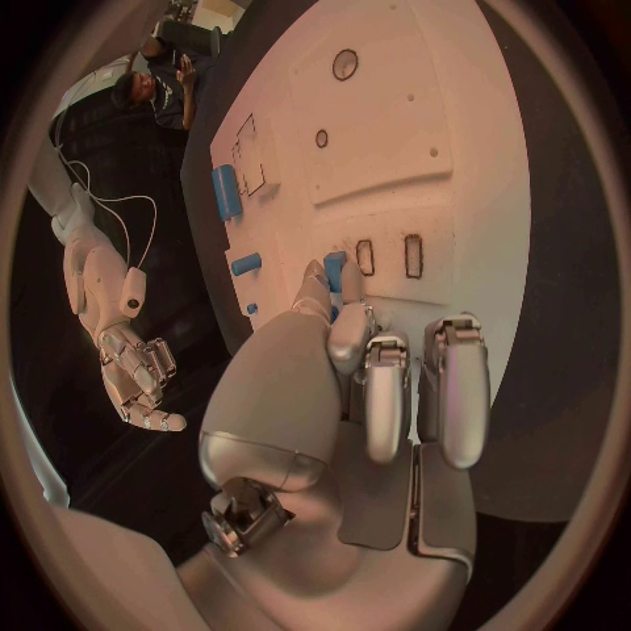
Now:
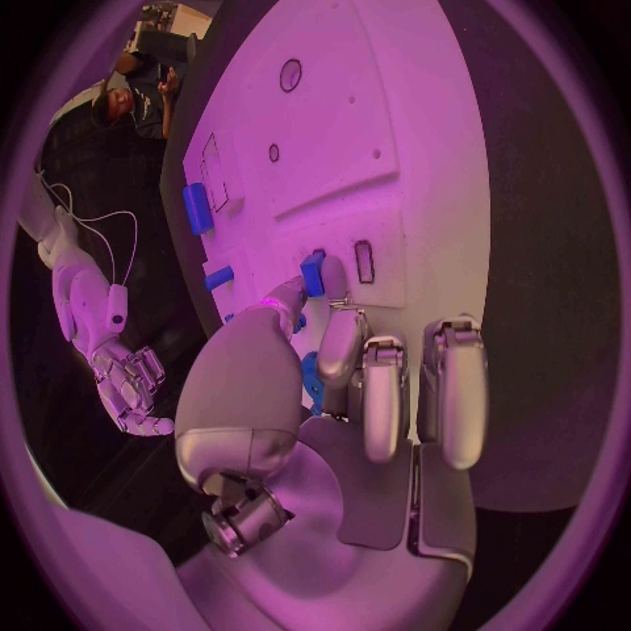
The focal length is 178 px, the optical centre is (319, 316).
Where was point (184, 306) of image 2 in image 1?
[197, 297]
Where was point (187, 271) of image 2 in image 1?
[205, 260]
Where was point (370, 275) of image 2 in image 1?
[417, 270]
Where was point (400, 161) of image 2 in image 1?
[454, 161]
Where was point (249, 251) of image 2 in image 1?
[280, 239]
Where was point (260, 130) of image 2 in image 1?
[307, 116]
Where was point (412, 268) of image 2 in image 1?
[458, 267]
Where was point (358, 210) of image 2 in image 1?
[409, 205]
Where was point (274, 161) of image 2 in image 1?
[321, 146]
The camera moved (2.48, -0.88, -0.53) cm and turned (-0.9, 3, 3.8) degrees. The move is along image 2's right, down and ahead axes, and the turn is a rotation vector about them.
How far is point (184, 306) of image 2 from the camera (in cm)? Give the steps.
Same point in image 1: (197, 297)
Lens distortion: too large to triangulate
Depth ≈ 88.3 cm
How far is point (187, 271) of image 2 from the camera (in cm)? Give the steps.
Same point in image 1: (205, 260)
Lens distortion: too large to triangulate
Depth ≈ 44.2 cm
